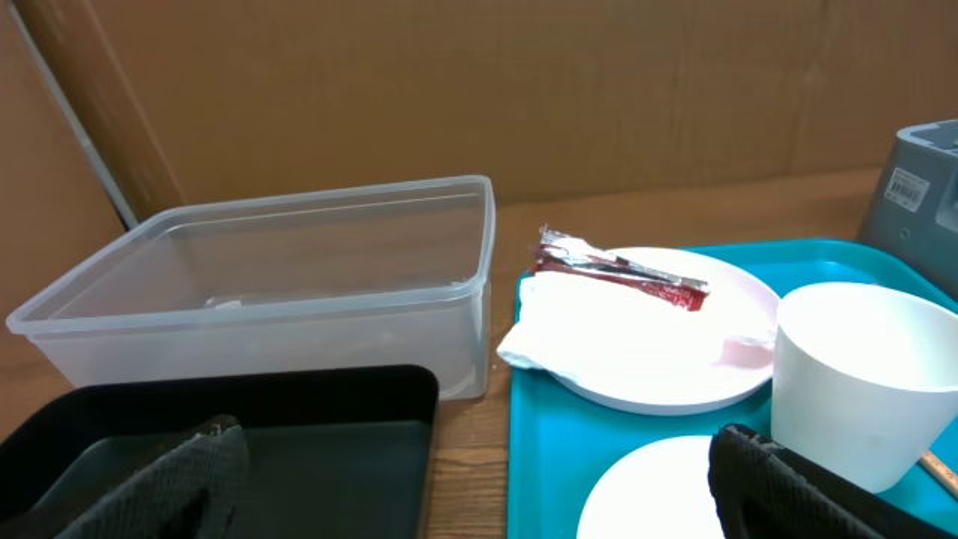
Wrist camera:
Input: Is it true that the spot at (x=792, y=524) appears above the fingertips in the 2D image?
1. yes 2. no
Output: 2
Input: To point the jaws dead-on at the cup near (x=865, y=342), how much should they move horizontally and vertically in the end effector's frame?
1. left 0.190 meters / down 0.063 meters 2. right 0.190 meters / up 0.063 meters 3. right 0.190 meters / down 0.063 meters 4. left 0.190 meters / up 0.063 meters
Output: 3
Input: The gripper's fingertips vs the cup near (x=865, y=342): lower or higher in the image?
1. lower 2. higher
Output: 1
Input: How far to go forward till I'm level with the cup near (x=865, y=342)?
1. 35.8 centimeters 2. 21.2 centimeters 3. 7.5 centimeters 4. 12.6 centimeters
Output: 4
